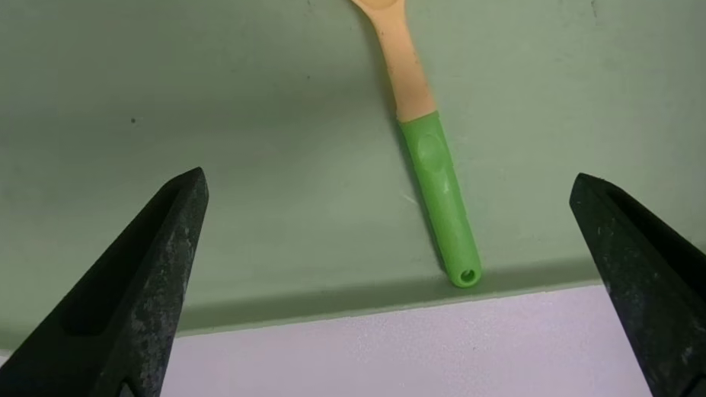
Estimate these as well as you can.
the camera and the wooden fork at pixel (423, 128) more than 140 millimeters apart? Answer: Yes.
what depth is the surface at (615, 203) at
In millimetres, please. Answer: 107 millimeters.
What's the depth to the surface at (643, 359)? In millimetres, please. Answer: 93 millimeters.
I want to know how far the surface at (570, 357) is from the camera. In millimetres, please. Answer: 237 millimeters.
